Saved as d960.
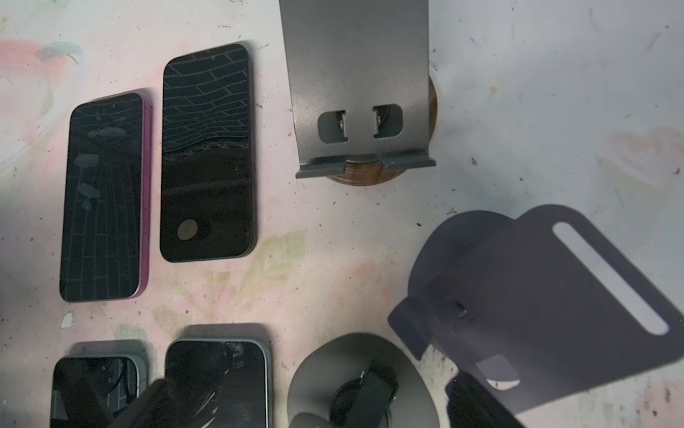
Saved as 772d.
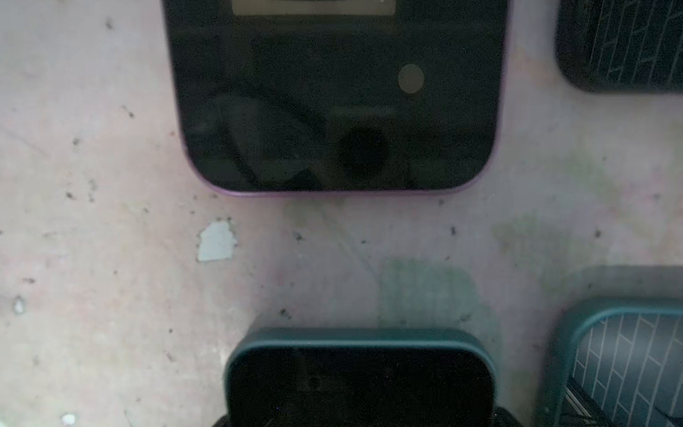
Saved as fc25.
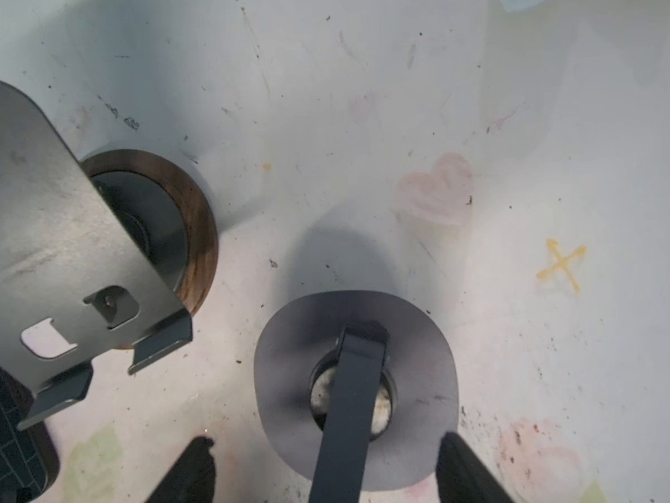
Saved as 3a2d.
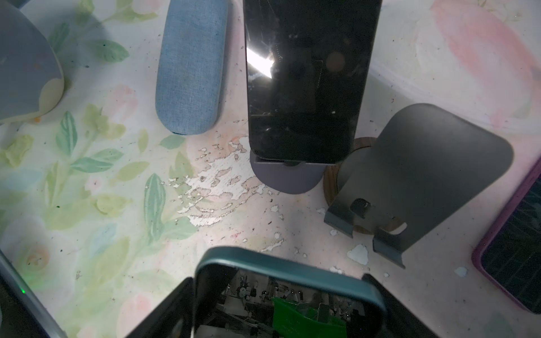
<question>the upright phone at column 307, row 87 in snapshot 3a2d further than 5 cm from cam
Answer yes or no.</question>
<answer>yes</answer>
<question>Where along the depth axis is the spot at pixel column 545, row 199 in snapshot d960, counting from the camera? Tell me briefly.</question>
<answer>Somewhere near 21.1 cm.</answer>
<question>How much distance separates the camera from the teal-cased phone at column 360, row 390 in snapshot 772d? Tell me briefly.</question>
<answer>Somewhere near 7.8 cm.</answer>
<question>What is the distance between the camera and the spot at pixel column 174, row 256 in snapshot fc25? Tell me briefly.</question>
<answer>Its depth is about 17.9 cm.</answer>
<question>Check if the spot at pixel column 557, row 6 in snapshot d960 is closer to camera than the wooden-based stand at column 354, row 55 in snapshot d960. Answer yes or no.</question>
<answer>no</answer>
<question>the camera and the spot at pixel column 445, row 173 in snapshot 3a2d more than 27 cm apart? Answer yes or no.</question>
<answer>no</answer>
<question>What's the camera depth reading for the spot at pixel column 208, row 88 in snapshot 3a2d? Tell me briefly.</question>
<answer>18.7 cm, roughly.</answer>
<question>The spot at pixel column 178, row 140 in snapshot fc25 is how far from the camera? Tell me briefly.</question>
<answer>Somewhere near 19.2 cm.</answer>
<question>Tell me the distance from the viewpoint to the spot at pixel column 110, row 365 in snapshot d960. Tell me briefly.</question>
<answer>Close to 22.0 cm.</answer>
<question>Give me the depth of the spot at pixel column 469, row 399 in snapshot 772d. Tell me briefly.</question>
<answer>The spot at pixel column 469, row 399 in snapshot 772d sits about 7.5 cm away.</answer>
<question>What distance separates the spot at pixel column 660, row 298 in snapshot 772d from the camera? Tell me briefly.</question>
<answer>The camera is 7.9 cm from the spot at pixel column 660, row 298 in snapshot 772d.</answer>
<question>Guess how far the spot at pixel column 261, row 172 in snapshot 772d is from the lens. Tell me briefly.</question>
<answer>It's 7.6 cm away.</answer>
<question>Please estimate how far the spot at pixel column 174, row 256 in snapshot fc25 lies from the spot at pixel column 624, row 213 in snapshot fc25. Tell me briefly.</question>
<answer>I'd say 21.8 cm.</answer>
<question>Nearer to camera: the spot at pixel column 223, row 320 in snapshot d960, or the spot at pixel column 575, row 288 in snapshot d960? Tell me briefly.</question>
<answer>I'd say the spot at pixel column 575, row 288 in snapshot d960.</answer>
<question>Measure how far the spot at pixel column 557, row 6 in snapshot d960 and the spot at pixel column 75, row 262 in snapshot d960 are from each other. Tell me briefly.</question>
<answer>Straight line: 37.2 cm.</answer>
